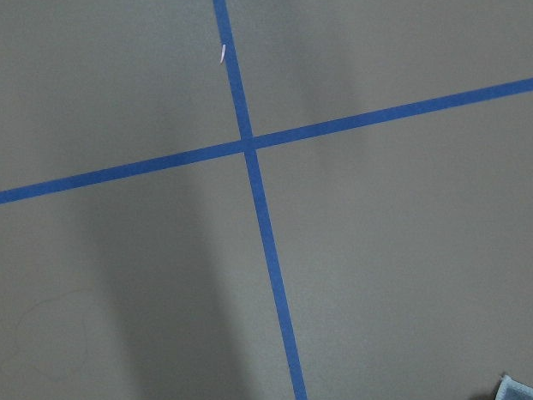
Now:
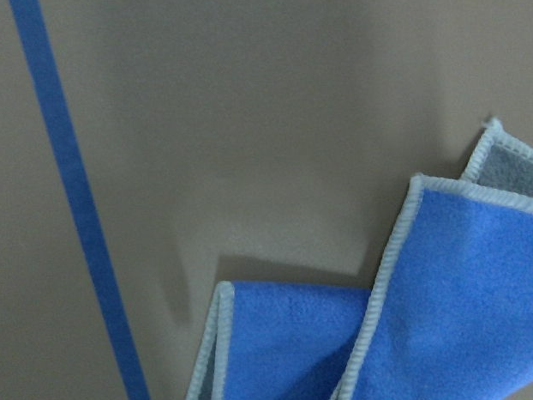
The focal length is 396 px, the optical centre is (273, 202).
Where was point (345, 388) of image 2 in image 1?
out of view
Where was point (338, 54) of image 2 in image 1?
[424, 349]
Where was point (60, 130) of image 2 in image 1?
[298, 388]
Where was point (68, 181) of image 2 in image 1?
out of view
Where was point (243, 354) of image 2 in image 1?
out of view
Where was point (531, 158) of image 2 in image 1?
[529, 392]
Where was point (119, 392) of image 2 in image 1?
out of view
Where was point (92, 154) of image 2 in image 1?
[311, 398]
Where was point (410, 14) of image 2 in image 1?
[457, 330]
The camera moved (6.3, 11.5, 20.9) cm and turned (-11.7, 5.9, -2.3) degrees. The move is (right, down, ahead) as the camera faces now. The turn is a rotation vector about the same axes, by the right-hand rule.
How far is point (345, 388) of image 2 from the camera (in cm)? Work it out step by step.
Same point in image 1: out of view, so can't triangulate
Depth by eye ≈ 16.6 cm
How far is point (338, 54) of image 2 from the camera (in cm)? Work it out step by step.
Same point in image 1: (424, 349)
Lens distortion: small
With the camera's turn undone = (424, 349) rotated by (11.7, -5.9, 2.3) degrees = (368, 264)
Shift in y = 264 − 54 = 210 px
Pixels from centre = 264 − 202 = 62 px
Depth = (focal length × move down − pixels from centre × move ahead) ÷ shift = (396 × 11.5 − 62 × 20.9) ÷ 210 = (4554 − 1295.8) ÷ 210 = 3258.2 ÷ 210 = 15.5 cm
